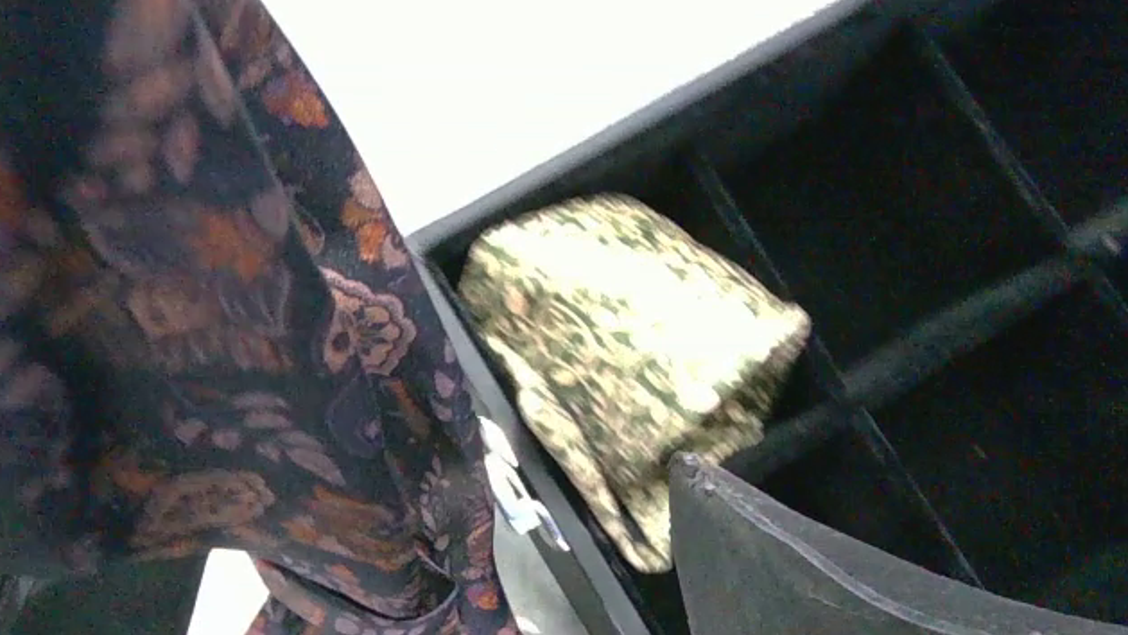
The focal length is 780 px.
Using the wrist camera's axes, express the position of the fabric @ (x=598, y=295) relative to the black divided box @ (x=942, y=164) as left/right, up/down and forward/back distances.
4.2 inches left, 1.7 inches down, 1.8 inches back
Is the fabric @ (x=598, y=295) narrower than 4 inches or not?
Yes
